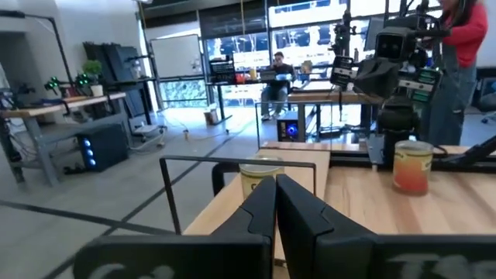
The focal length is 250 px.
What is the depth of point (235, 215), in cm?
7.0
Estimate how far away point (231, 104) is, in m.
4.44
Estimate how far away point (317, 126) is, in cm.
280.9
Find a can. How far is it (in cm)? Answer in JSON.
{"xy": [412, 151], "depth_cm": 48.5}
